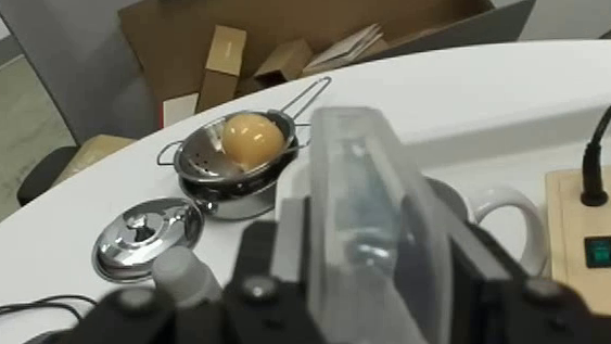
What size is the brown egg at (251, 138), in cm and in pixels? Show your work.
Actual size ≈ 4.6 cm
Edges: (231, 158), (271, 119)
Size in pixels = √((271 - 231)² + (158 - 119)²) = 56 px
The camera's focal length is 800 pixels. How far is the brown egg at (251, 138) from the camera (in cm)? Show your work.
Depth = focal length · actual size / size in pixels = 800 · 4.6 / 56 = 65.7 cm
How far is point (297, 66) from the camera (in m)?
1.05
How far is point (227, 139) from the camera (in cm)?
65.4
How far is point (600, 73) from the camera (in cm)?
60.6
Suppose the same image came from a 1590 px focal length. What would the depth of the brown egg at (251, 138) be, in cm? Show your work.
Depth = focal length · actual size / size in pixels = 1590 · 4.6 / 56 = 130.6 cm
